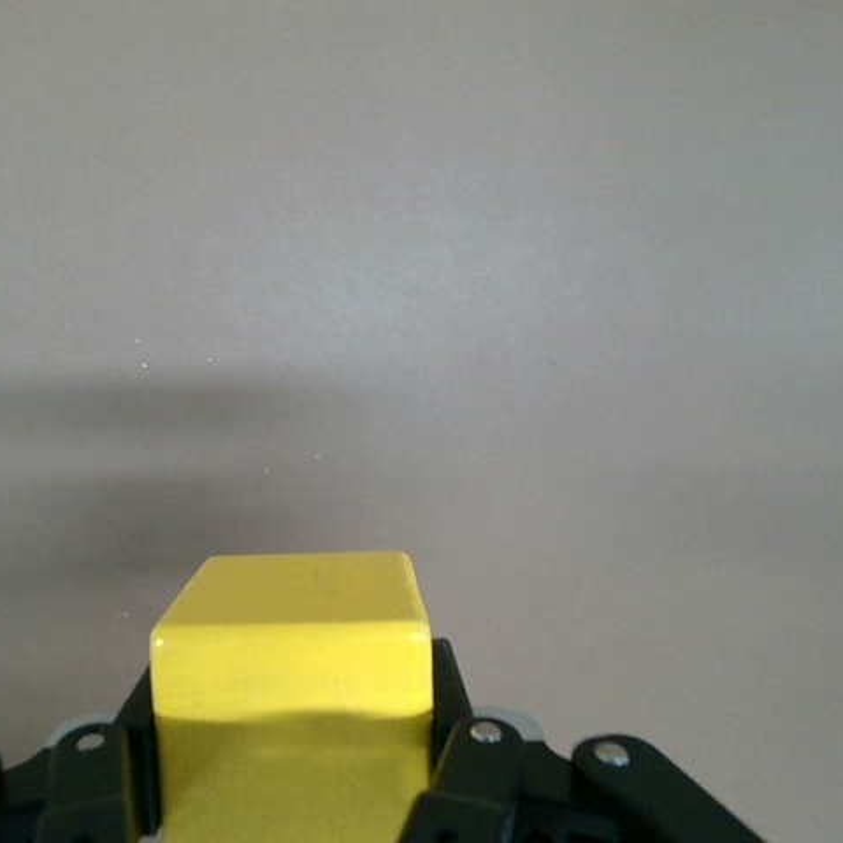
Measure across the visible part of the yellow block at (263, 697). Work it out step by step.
Real size ≈ 5.1 cm
Edge pixels: (153, 697), (431, 697)
Size in the image = 431 − 153 = 278 px
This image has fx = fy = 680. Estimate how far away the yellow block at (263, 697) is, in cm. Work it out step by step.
Distance from the camera = focal length × real size / size in the image = 680 × 5.1 / 278 = 12.5 cm
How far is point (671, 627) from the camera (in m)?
0.442
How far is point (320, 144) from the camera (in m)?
0.382
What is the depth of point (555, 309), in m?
0.407
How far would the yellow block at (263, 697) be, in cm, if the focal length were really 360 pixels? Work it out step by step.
Distance from the camera = focal length × real size / size in the image = 360 × 5.1 / 278 = 6.6 cm
